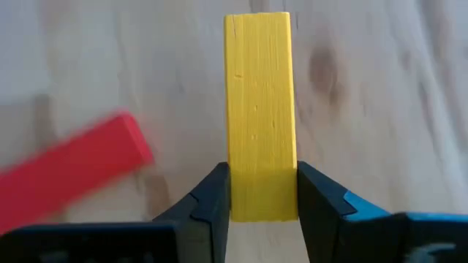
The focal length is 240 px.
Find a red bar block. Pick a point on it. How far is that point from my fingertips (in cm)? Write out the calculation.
Where the fingertips would meet: at (261, 172), depth ≈ 10.9 cm
Red bar block: at (88, 161), depth ≈ 11.8 cm
Forward = object depth − fingertip depth = 11.8 − 10.9 = 0.9 cm
Right of the fingertips ≈ -8.6 cm
Down from the fingertips ≈ -0.4 cm
Distance = √(forward² + right² + down²) = √(0.9² + (-8.6)² + (-0.4)²) = 8.7 cm
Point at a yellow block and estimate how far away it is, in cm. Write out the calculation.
Location: (262, 161)
Edge pixels: (256, 14), (264, 220)
Size in pixels = √((264 − 256)² + (220 − 14)²) = 206 px
True size ≈ 8.9 cm
Distance = focal length × true size / size in pixels = 240 × 8.9 / 206 = 10.4 cm
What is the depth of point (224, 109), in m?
0.137
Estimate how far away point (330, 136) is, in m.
0.136
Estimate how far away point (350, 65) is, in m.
0.140
